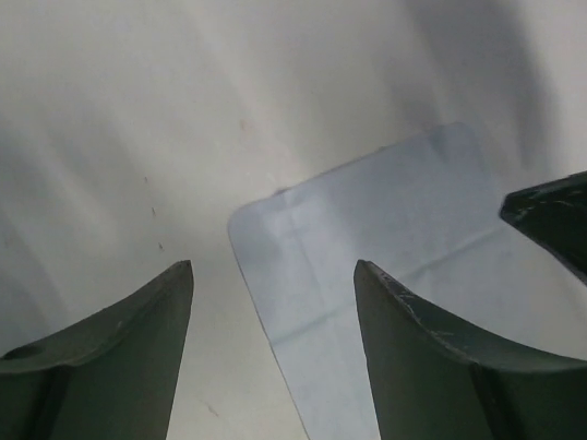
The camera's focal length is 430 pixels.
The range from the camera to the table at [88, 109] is 0.170 m.
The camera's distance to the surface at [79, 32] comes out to 0.166 m.
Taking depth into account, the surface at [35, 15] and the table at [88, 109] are 0.041 m apart.
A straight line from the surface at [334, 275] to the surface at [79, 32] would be 0.153 m long.
